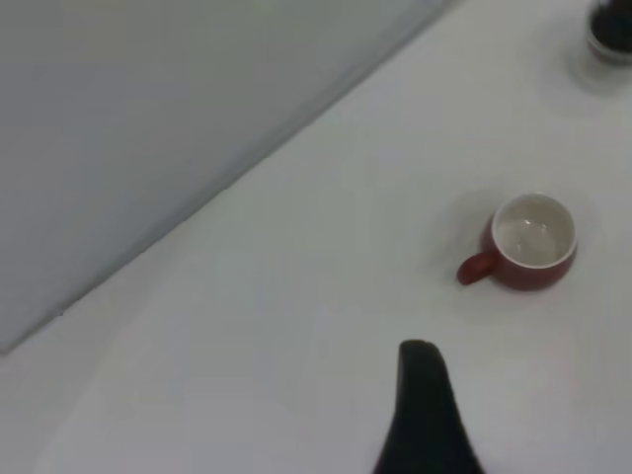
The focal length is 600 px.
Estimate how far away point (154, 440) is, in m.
0.702
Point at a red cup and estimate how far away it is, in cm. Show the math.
Location: (529, 236)
Edges: (504, 283), (556, 200)
Size in pixels = √((556 - 504)² + (283 - 200)²) = 98 px
Actual size ≈ 10.2 cm
Distance from the camera = focal length · actual size / size in pixels = 600 · 10.2 / 98 = 62.4 cm
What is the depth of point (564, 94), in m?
0.728
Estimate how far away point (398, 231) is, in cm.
71.8
